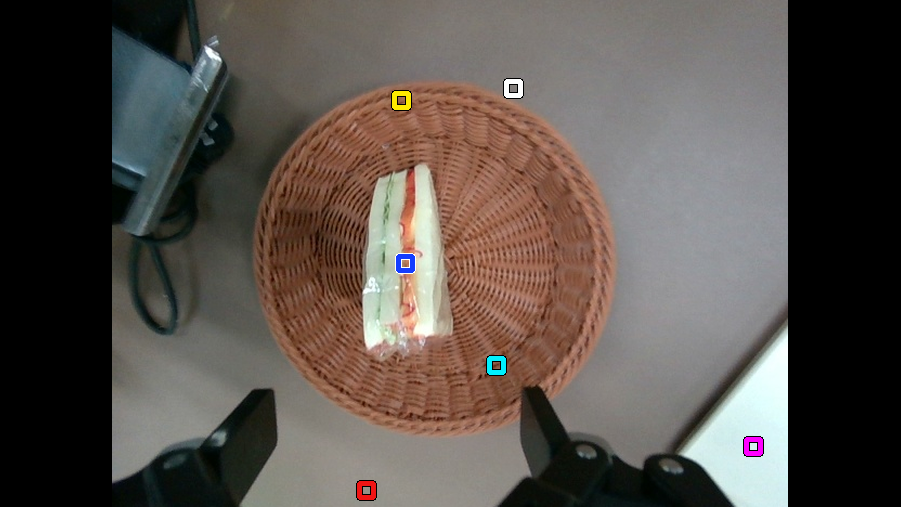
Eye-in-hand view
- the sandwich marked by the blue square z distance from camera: 29.8 cm
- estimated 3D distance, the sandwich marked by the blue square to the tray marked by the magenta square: 37.6 cm
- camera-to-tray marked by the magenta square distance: 39.2 cm
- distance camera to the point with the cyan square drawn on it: 39.0 cm
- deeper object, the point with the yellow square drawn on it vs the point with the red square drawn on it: the point with the red square drawn on it
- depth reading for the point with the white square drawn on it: 35.4 cm
